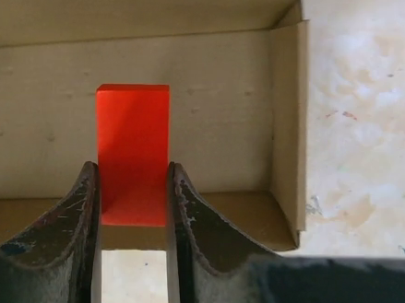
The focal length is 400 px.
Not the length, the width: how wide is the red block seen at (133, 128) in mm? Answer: 24
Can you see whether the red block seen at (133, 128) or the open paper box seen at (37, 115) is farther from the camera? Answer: open paper box
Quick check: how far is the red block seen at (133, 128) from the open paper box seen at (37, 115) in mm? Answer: 108
